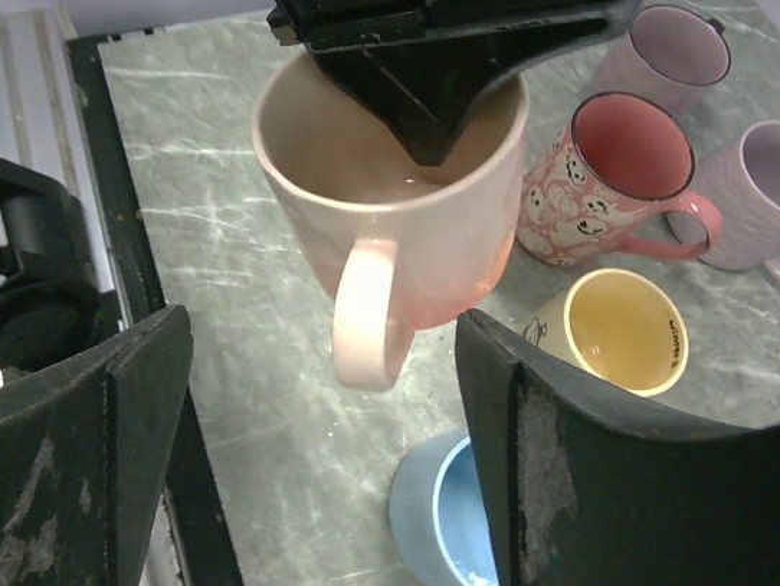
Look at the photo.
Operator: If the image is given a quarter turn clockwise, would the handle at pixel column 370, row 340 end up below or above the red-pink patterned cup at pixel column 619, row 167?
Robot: above
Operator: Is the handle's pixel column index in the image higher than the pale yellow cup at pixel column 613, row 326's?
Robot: no
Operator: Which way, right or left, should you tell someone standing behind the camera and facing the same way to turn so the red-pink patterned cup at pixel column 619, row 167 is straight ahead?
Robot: right
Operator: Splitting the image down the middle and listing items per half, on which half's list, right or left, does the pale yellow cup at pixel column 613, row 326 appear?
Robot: right
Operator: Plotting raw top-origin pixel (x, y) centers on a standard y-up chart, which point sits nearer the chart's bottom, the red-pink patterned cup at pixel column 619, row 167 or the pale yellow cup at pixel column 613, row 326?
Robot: the red-pink patterned cup
